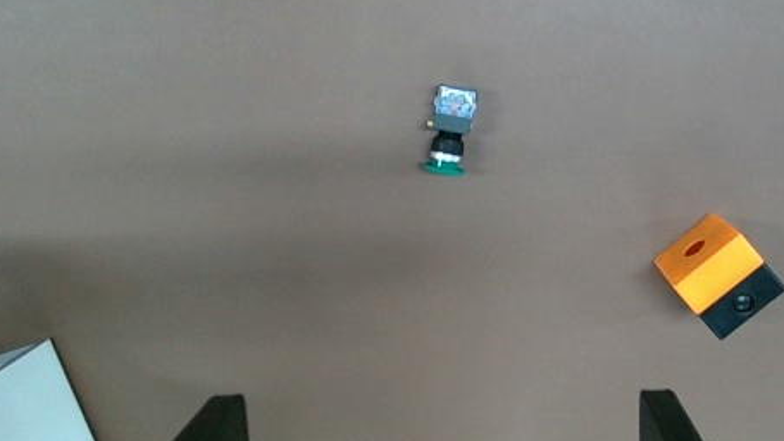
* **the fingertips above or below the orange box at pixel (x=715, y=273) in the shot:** Below.
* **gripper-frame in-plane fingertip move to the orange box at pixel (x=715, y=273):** 8 in right, 3 in down.
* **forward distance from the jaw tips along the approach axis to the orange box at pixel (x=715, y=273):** 15 in.
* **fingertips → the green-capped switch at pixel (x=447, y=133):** 17 in.
